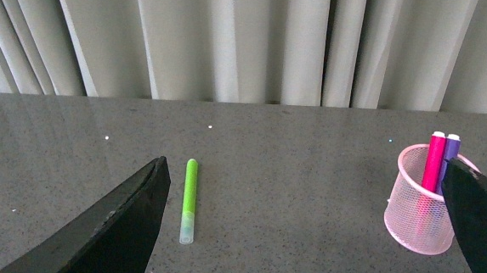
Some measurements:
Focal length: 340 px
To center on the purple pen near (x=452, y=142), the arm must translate right.
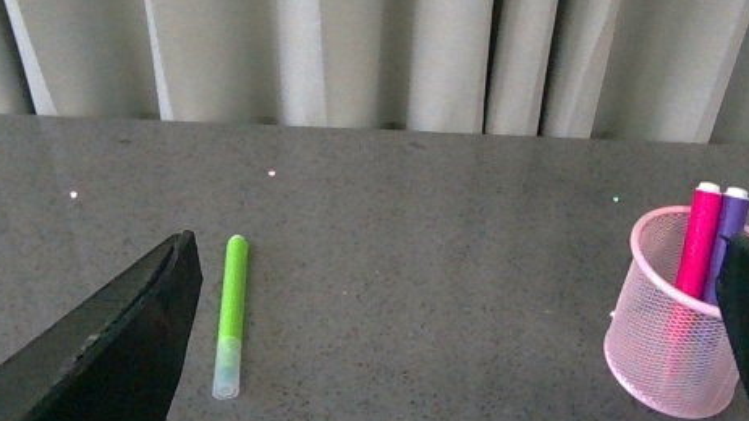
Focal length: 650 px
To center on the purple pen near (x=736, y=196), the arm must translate right.
